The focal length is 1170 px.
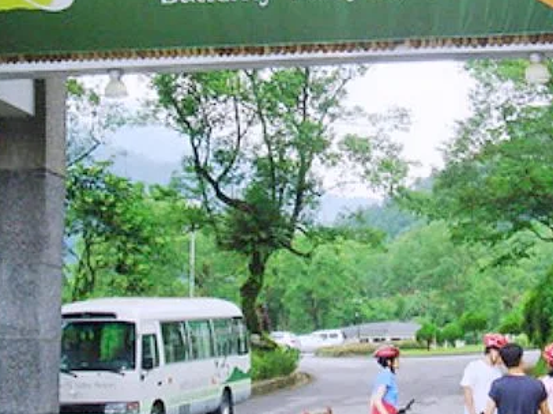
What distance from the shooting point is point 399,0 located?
43.5ft

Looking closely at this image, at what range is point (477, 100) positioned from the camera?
29.2 meters

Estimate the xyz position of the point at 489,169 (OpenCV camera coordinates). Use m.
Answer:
(5.22, -0.92, 28.36)

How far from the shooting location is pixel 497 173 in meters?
27.8

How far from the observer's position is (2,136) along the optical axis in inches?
689

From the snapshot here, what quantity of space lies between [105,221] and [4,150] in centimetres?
1636

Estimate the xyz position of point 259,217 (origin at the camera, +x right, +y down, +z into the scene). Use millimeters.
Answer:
(-522, 316, 36770)

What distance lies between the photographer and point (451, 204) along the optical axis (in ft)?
96.3

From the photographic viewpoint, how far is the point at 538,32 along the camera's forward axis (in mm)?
13135

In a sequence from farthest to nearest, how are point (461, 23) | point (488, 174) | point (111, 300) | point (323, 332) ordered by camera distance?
point (323, 332) → point (488, 174) → point (111, 300) → point (461, 23)

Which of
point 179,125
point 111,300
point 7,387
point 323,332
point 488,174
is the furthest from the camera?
point 323,332

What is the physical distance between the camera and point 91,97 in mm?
32319

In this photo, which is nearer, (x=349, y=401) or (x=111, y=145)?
(x=349, y=401)

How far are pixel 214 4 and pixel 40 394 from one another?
6.52 m

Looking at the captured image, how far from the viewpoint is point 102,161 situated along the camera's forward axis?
3435 centimetres

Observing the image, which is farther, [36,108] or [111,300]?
[111,300]

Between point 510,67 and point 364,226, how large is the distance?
42.5 ft

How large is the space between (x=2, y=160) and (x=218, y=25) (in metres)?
5.10

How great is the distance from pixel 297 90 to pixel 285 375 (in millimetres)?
9165

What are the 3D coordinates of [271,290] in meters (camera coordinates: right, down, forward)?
(-0.30, 5.68, 79.97)

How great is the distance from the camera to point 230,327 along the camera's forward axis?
85.4 feet

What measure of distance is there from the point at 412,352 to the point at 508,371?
177 feet

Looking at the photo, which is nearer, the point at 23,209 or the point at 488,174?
the point at 23,209
